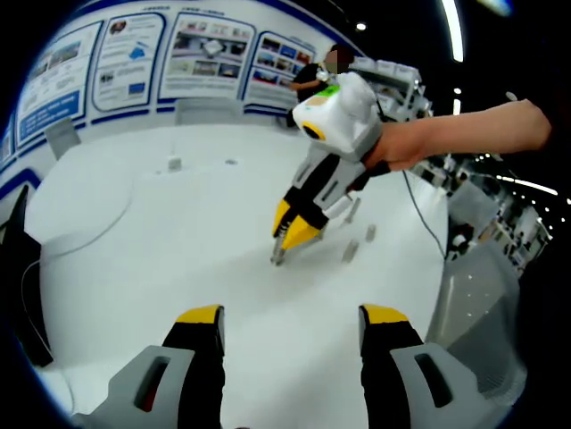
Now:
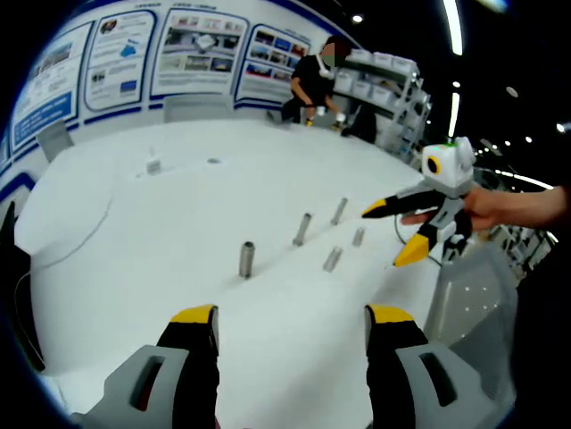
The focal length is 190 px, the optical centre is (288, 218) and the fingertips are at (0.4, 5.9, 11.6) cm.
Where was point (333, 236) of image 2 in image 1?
[346, 233]
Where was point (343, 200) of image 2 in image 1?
[357, 200]
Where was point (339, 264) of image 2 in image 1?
[355, 258]
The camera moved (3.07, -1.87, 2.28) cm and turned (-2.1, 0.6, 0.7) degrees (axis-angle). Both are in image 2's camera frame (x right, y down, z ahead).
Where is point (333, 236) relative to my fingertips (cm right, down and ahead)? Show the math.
In image 1: (346, 233)
Lens distortion: too large to triangulate
Depth: about 34.6 cm
Right of the camera: about 8.4 cm
Down from the camera: about 3.3 cm
From the fingertips = (right, down, depth) - fingertips = (8.4, 3.3, 34.6) - (0.4, 5.9, 11.6) = (8.0, -2.6, 23.0) cm
If I closed now, would that point be between the fingertips? no
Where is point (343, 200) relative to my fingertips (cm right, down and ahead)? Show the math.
In image 1: (357, 200)
Lens distortion: too large to triangulate
Depth: about 34.7 cm
Right of the camera: about 10.5 cm
Down from the camera: about -3.4 cm
From the fingertips = (right, down, depth) - fingertips = (10.5, -3.4, 34.7) - (0.4, 5.9, 11.6) = (10.1, -9.3, 23.1) cm
If I closed now, would that point be between the fingertips? no
